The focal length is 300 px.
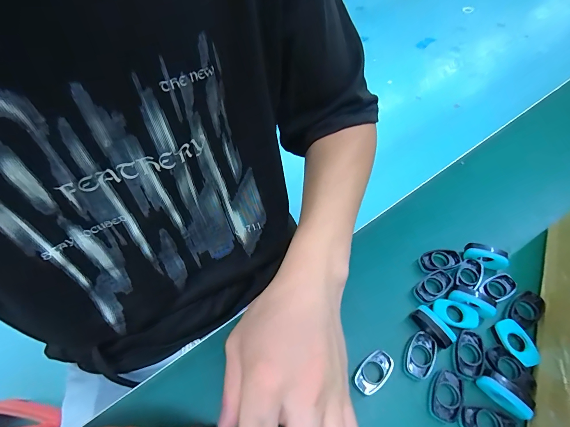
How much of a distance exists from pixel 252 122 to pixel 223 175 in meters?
0.055

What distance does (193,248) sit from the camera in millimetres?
301

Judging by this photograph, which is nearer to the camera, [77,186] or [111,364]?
[77,186]

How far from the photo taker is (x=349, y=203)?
26.5 centimetres

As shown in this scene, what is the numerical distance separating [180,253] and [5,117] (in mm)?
169

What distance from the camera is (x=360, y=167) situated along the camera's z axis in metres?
0.293

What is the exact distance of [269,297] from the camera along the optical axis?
201 millimetres

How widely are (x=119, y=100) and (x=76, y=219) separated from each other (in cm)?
9.8

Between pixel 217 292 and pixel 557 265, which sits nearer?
pixel 557 265

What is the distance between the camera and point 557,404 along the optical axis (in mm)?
184

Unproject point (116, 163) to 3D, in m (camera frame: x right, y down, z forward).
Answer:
(-0.120, -0.036, 0.211)

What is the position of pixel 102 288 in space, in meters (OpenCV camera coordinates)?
(-0.162, 0.066, 0.262)

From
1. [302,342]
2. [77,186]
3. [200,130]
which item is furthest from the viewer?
[200,130]

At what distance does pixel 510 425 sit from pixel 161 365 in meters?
0.317

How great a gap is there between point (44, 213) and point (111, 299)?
4.03 inches

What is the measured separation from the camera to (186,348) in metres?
0.336

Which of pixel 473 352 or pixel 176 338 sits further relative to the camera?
pixel 176 338

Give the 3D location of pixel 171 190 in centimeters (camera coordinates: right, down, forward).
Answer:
(-9.4, -1.9, 24.6)

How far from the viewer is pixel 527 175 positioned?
1186mm

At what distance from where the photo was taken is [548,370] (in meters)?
0.201

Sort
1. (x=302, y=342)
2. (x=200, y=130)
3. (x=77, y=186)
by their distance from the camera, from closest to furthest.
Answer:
1. (x=302, y=342)
2. (x=77, y=186)
3. (x=200, y=130)

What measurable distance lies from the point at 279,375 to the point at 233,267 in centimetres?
17.8

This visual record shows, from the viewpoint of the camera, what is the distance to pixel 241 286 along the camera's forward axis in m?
0.348
